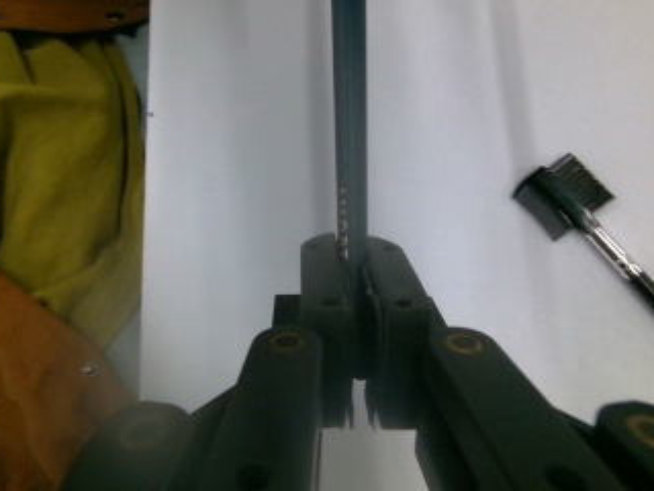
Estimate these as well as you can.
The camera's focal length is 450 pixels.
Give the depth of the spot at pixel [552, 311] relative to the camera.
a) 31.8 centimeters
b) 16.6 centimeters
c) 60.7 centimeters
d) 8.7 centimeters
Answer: b
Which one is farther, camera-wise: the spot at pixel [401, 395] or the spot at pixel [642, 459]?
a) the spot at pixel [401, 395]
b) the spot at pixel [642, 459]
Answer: a
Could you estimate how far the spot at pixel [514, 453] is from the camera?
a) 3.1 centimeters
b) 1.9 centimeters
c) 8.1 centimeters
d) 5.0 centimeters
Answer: d
